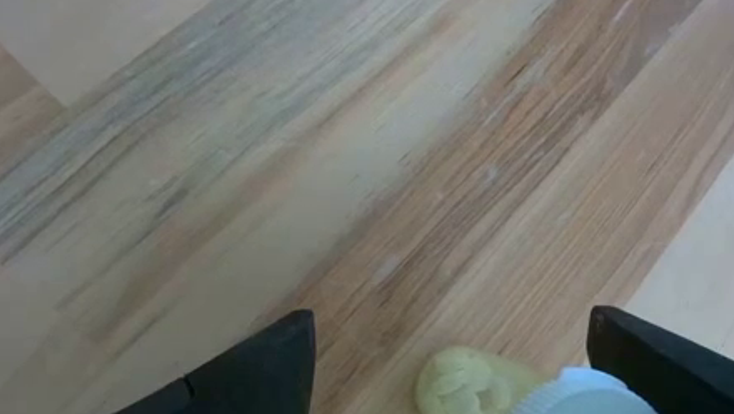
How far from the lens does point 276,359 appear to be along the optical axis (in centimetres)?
8.2

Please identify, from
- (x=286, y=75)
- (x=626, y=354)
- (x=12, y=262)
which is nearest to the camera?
(x=626, y=354)

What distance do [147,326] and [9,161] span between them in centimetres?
4.2

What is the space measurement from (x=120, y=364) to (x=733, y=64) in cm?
20.0

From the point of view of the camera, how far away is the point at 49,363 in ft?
0.35

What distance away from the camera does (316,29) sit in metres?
0.13

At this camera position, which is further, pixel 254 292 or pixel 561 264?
pixel 561 264

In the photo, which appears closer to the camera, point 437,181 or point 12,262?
point 12,262

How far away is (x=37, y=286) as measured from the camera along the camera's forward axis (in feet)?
0.36

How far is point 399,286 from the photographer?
13.0cm

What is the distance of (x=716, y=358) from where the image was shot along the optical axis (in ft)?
0.25

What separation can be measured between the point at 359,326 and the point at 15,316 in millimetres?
69

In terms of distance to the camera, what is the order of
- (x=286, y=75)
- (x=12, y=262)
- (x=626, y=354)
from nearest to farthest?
(x=626, y=354)
(x=12, y=262)
(x=286, y=75)

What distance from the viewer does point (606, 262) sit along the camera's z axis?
0.15 metres

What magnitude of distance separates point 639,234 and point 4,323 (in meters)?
0.16

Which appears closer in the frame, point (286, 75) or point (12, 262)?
point (12, 262)

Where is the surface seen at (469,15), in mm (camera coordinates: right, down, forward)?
(28, -51, 145)

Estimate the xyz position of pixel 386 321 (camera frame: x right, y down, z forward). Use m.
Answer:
(0.005, 0.027, 0.128)

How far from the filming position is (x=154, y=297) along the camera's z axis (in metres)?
0.12

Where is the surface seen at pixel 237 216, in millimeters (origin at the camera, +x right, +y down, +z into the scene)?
(-28, 2, 122)

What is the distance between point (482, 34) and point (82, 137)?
0.328ft

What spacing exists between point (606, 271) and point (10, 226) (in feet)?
0.47

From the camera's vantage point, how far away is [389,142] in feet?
0.44
